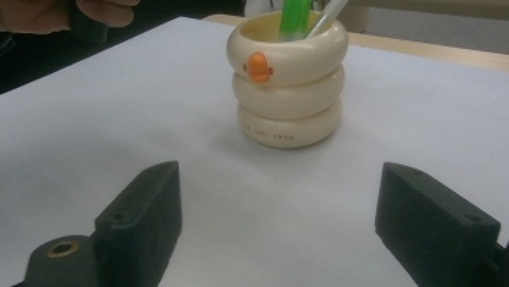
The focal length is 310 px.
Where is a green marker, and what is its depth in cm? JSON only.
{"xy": [296, 3], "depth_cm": 26.9}
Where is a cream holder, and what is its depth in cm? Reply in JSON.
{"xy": [287, 81], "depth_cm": 24.2}
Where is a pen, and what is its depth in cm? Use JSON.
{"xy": [336, 5], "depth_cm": 24.8}
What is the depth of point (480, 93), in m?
0.330
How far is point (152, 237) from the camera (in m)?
0.079
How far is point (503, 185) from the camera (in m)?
0.237
